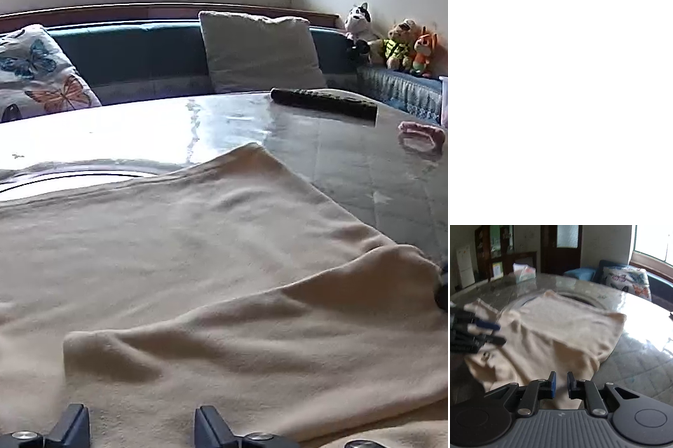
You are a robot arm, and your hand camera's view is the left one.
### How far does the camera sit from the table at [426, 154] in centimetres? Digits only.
54.0

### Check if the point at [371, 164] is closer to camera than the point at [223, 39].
Yes.

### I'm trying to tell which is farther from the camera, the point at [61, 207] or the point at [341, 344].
point at [61, 207]

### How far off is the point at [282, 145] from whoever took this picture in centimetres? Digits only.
50.5

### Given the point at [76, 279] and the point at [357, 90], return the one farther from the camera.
point at [357, 90]

